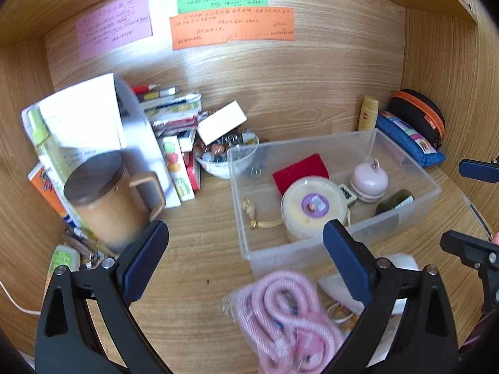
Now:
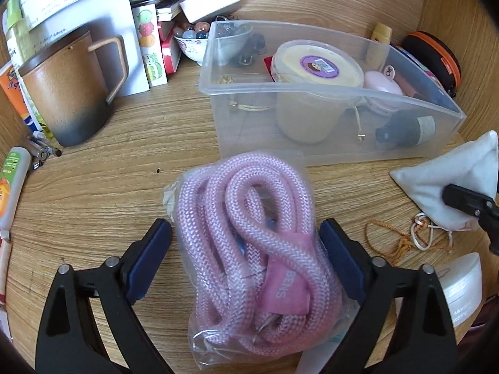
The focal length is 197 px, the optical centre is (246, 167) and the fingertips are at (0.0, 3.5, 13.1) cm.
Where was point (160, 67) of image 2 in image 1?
[188, 186]
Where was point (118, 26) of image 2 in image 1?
[148, 157]
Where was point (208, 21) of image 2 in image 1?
[221, 140]
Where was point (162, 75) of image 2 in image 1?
[190, 192]
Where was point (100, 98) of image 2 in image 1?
[145, 221]
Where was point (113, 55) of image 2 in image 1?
[150, 186]
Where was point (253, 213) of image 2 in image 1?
[283, 309]
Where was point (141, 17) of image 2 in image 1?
[166, 147]
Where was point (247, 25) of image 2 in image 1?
[255, 148]
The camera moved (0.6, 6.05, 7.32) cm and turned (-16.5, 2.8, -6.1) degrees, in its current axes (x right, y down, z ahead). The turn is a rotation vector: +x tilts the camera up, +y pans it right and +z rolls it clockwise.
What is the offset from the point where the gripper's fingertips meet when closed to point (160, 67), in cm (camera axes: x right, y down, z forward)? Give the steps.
Same point in image 1: (188, 186)
Lens distortion: too large to triangulate
Estimated depth ≈ 20.2 cm
Right of the camera ≈ -10.4 cm
Down from the camera ≈ -12.2 cm
From the fingertips = (right, down, depth) − fingertips = (-10.4, -12.2, 20.2) − (0.0, 3.5, 13.1) = (-10.4, -15.7, 7.1) cm
Is that point where the fingertips would close? no
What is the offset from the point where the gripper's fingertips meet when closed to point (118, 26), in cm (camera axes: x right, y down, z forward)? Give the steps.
Same point in image 1: (148, 157)
Lens distortion: too large to triangulate
Estimated depth ≈ 13.6 cm
Right of the camera ≈ -13.6 cm
Down from the camera ≈ -15.0 cm
From the fingertips = (right, down, depth) − fingertips = (-13.6, -15.0, 13.6) − (0.0, 3.5, 13.1) = (-13.6, -18.5, 0.5) cm
Is that point where the fingertips would close? no
